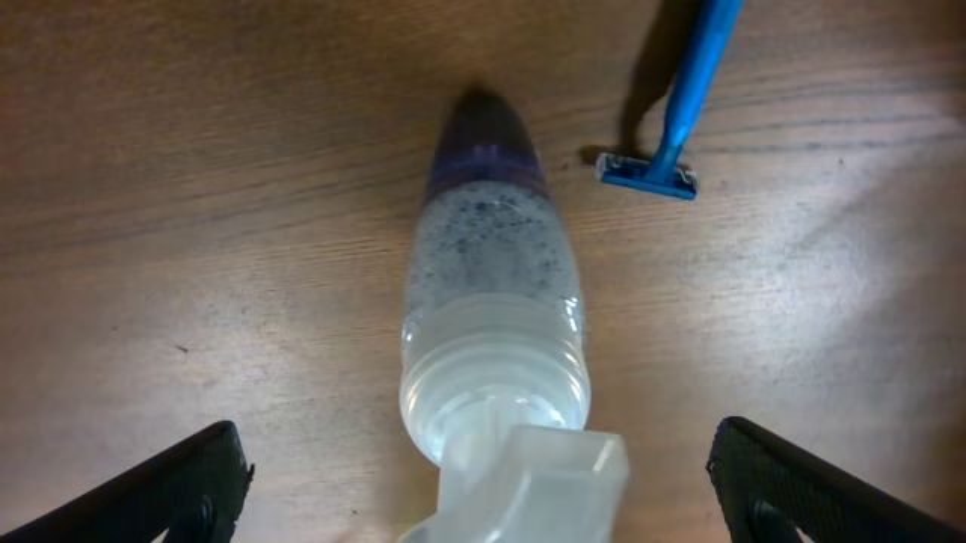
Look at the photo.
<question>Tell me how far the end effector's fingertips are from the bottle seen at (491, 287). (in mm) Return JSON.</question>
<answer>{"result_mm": 33}</answer>
